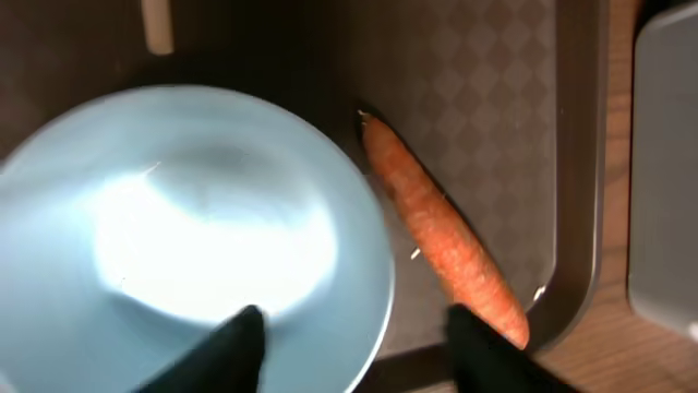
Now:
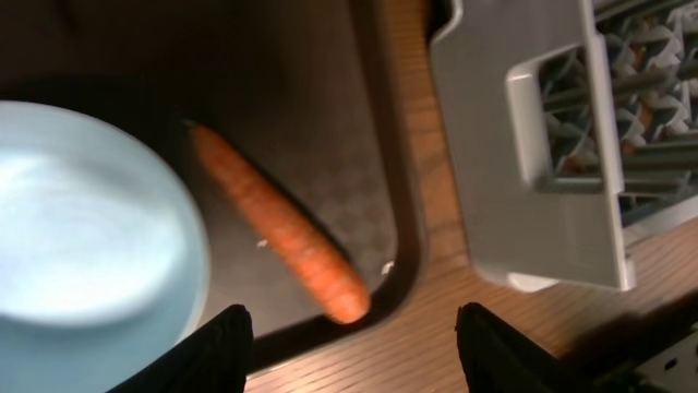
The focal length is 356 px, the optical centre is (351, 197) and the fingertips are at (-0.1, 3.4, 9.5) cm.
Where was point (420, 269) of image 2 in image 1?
[582, 302]
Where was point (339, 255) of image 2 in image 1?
[505, 282]
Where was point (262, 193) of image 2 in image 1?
[436, 207]
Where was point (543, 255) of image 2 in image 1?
out of view
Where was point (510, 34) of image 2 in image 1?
out of view
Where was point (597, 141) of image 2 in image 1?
out of view
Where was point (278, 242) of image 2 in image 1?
[446, 264]
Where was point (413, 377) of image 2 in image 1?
out of view
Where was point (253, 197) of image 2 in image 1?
[427, 211]
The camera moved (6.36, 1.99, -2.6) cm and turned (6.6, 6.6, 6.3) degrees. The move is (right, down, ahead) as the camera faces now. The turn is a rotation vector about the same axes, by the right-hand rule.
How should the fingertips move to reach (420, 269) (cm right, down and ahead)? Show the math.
Same point in image 1: (582, 302)
Lens distortion: small
Without the rotation = (582, 302) rotated by (-6.6, -6.6, -6.3) degrees = (546, 316)
Shift in x = 546 - 420 = 126 px
Pixels from centre = 546 - 351 = 195 px
Depth = (focal length * move right - pixels from centre * move ahead) / shift = (356 * 6.36 - 195 * (-2.6)) / 126 = (2264.16 - (-507)) / 126 = 2771.16 / 126 = 22.0 cm
Right of the camera = (x - centre x) * depth / focal length = (420 - 351) * 22.0 / 356 = 4.3 cm
Down from the camera = (y - centre y) * depth / focal length = (269 - 197) * 22.0 / 356 = 4.4 cm
From the fingertips = (right, down, depth) - fingertips = (4.3, 4.4, 22.0) - (-0.1, 3.4, 9.5) = (4.4, 1.0, 12.5) cm
Between the fingers? no
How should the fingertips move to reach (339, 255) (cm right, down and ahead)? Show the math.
Same point in image 1: (505, 282)
Lens distortion: small
Without the rotation = (505, 282) rotated by (-6.6, -6.6, -6.3) degrees = (473, 307)
Shift in x = 473 - 339 = 134 px
Pixels from centre = 473 - 351 = 122 px
Depth = (focal length * move right - pixels from centre * move ahead) / shift = (356 * 6.36 - 122 * (-2.6)) / 134 = (2264.16 - (-317.2)) / 134 = 2581.36 / 134 = 19.3 cm
Right of the camera = (x - centre x) * depth / focal length = (339 - 351) * 19.3 / 356 = -0.7 cm
Down from the camera = (y - centre y) * depth / focal length = (255 - 197) * 19.3 / 356 = 3.1 cm
From the fingertips = (right, down, depth) - fingertips = (-0.7, 3.1, 19.3) - (-0.1, 3.4, 9.5) = (-0.6, -0.3, 9.8) cm
Between the fingers? no
